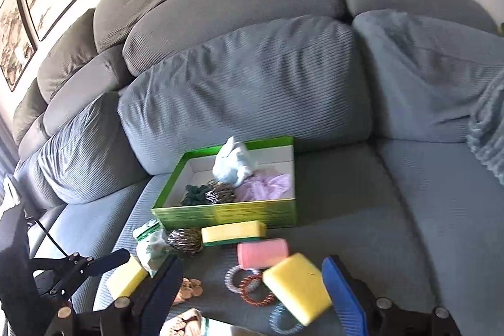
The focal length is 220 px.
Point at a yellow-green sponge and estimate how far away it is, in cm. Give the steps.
Location: (253, 231)
Opposite edges: (202, 236), (266, 229)
Size in the image = √((266 - 202)² + (236 - 229)²) = 64 px
Real size ≈ 10.3 cm
Distance from the camera = focal length · real size / size in the image = 220 · 10.3 / 64 = 35.4 cm
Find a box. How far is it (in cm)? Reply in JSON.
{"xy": [273, 152], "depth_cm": 51.7}
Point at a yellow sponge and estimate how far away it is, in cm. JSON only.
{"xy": [295, 281], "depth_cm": 27.8}
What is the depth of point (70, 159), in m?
0.61
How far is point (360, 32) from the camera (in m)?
0.35
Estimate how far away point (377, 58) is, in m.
0.36
